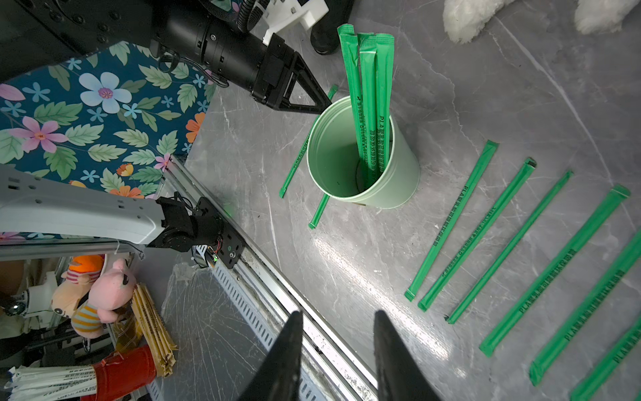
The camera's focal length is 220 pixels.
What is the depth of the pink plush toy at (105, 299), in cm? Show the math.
Actual size ≈ 8.7 cm
Edges: (90, 289), (117, 307)
Apparent size = √((117 - 90)² + (307 - 289)²) = 32 px
Distance = focal length · actual size / apparent size = 220 · 8.7 / 32 = 59.8 cm
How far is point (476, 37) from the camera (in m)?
0.330
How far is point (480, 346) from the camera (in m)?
0.287
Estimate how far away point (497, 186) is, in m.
0.298
